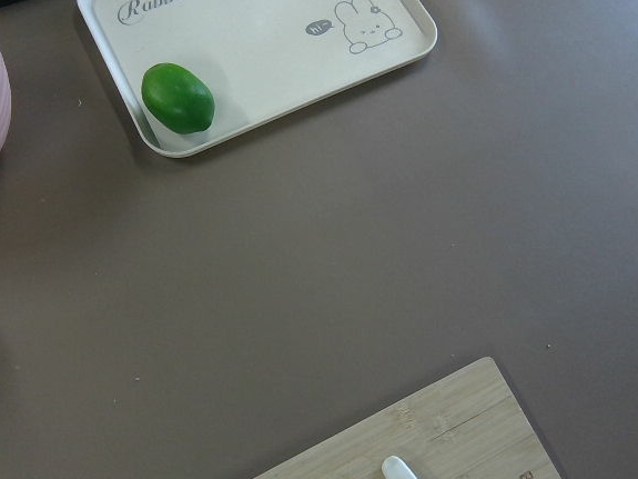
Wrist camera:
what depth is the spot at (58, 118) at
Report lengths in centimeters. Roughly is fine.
Around 44cm

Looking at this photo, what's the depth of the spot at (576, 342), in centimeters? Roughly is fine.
Around 41cm

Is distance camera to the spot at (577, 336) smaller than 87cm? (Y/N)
Y

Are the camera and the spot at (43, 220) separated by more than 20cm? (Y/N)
Y

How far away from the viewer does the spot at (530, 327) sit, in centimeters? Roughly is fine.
Around 41cm

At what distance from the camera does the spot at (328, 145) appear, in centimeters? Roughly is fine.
Around 45cm

